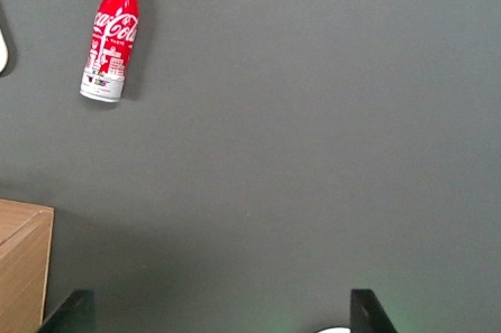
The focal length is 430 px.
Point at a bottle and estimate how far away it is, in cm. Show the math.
Pixel: (117, 17)
Edge pixels: (95, 22), (135, 31)
Span in pixels = sqrt((135 - 95)^2 + (31 - 22)^2) = 41 px
Real span: about 5.1 cm
Distance = focal length * real span / span in pixels = 430 * 5.1 / 41 = 53.5 cm
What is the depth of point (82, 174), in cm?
62.9
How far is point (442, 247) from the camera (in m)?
0.69
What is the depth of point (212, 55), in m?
0.61
